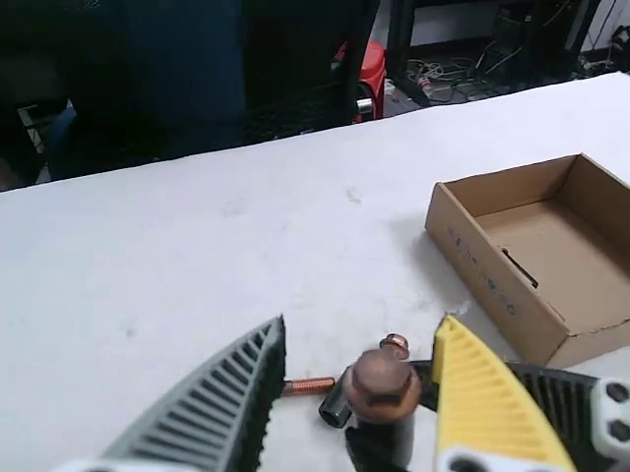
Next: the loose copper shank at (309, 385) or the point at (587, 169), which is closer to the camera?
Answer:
The loose copper shank at (309, 385).
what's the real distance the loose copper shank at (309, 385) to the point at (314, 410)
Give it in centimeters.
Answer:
1.5 cm.
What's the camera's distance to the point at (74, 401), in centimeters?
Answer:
28.5 cm.
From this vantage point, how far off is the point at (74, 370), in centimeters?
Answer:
30.0 cm.
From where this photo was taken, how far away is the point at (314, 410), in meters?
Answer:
0.282 m.
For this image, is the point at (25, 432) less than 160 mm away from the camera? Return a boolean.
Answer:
False
